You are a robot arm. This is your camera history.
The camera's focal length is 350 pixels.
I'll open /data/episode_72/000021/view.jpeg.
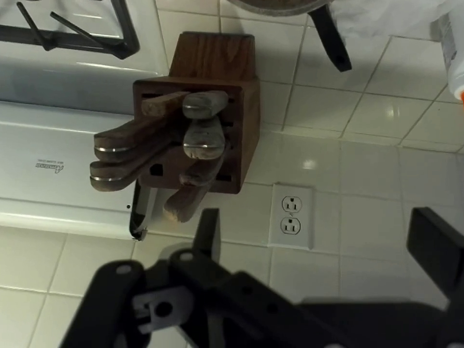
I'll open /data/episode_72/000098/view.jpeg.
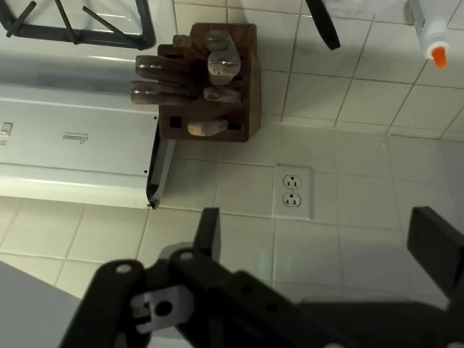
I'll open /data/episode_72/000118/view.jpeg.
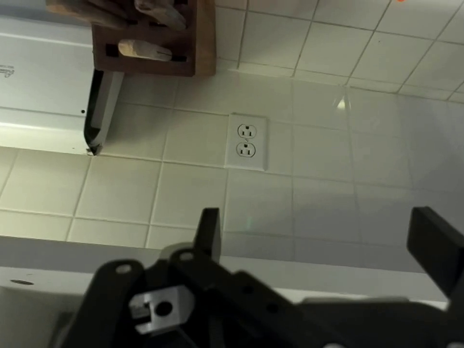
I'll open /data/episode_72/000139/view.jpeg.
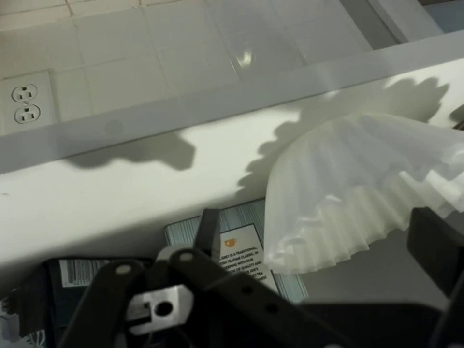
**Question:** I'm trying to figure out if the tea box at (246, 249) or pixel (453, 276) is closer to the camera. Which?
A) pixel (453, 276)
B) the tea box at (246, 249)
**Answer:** A) pixel (453, 276)

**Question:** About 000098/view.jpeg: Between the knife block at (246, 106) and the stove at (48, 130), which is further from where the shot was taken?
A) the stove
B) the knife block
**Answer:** A) the stove

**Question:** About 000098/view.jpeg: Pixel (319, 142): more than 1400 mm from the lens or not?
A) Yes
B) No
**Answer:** B) No

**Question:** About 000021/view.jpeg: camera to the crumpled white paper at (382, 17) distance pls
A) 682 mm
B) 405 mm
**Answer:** B) 405 mm

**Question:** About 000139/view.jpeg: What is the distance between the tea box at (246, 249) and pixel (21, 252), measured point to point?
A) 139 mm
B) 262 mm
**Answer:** A) 139 mm

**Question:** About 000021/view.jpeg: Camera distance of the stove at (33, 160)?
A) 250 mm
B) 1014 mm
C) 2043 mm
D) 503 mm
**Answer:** D) 503 mm

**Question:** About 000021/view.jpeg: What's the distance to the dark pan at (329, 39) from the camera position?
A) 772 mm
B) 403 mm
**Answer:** B) 403 mm

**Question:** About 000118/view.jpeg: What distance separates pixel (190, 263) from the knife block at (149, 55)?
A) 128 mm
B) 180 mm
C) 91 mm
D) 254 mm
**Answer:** D) 254 mm

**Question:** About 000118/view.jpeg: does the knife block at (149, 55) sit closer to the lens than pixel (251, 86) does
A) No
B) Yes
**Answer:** B) Yes

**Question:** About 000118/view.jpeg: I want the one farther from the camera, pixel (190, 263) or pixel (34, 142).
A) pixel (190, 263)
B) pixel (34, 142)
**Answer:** B) pixel (34, 142)

